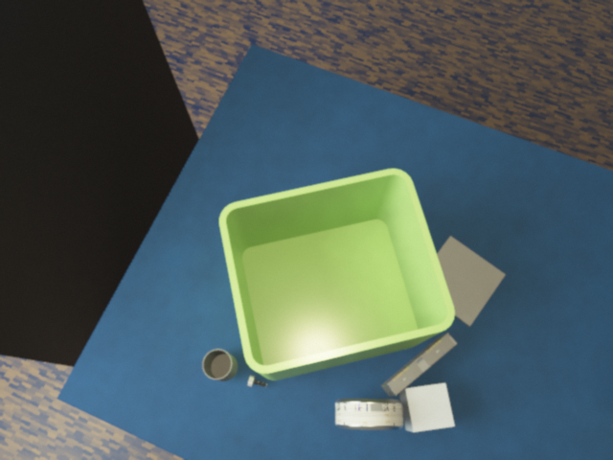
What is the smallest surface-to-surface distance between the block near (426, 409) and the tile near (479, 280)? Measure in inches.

approximately 3.8 in

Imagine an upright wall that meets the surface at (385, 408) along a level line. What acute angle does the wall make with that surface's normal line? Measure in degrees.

approximately 22°

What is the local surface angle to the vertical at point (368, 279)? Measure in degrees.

approximately 90°

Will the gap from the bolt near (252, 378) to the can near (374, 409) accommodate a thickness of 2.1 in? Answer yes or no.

yes

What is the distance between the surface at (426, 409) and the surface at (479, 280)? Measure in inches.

approximately 8.3 in

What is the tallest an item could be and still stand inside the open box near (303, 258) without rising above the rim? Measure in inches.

approximately 6.3 in

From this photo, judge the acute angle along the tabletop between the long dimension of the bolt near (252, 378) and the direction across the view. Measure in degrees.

approximately 16°

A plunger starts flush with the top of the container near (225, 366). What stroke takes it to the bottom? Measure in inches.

approximately 2.1 in

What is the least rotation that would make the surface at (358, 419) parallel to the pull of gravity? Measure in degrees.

approximately 66°

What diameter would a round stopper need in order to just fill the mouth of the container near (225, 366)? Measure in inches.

approximately 1.4 in

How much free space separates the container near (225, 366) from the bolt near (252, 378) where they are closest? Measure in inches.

approximately 0.8 in

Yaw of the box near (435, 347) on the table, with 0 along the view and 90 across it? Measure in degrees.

approximately 53°

